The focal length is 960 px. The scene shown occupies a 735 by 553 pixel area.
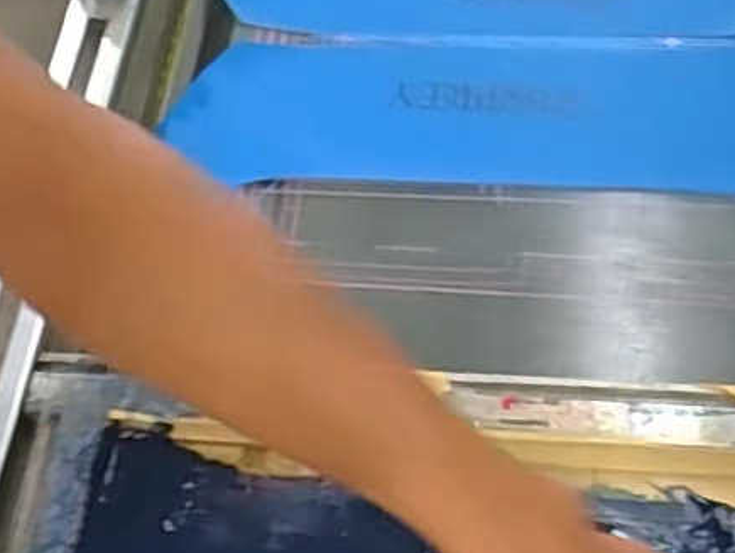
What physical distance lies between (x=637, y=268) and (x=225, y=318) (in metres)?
0.348

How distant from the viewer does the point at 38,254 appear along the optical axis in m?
0.341

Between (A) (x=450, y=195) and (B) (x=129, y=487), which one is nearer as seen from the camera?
(B) (x=129, y=487)

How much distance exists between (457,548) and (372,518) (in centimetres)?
19.6

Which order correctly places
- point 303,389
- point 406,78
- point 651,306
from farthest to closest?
1. point 406,78
2. point 651,306
3. point 303,389

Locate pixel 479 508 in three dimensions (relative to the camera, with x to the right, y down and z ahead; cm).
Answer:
(4.0, 8.3, 35.0)

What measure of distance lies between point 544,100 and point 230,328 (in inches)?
15.90

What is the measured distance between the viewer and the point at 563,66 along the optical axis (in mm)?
695

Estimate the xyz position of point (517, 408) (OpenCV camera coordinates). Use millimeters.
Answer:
(85, 74, 548)

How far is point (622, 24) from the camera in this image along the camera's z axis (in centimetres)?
70.5

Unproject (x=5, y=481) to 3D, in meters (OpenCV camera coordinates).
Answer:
(-0.208, 0.117, 0.557)

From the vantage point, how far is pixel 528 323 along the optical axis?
0.605 meters

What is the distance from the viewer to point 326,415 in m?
0.352

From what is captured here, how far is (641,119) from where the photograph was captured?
65.8 centimetres

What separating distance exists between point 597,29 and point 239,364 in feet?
1.528

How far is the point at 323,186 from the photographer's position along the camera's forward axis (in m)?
0.664

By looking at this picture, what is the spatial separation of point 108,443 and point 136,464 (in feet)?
0.067

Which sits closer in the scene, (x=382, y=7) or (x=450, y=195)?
(x=450, y=195)

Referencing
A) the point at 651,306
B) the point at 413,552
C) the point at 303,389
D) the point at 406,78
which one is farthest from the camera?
the point at 406,78

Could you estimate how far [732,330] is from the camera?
1.920 ft

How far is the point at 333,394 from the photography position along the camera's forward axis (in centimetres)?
34.9

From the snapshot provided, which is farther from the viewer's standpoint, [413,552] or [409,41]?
[409,41]

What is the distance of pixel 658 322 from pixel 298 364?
12.64 inches
